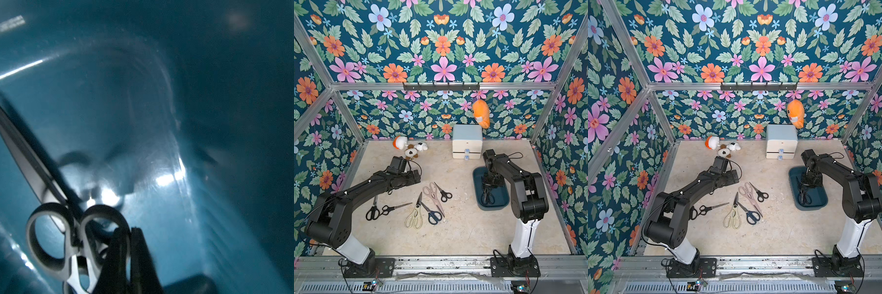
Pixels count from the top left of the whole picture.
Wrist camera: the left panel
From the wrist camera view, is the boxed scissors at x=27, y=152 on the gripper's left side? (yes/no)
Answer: Yes.
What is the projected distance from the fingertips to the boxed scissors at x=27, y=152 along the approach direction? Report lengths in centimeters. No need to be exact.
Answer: Approx. 2 centimeters.
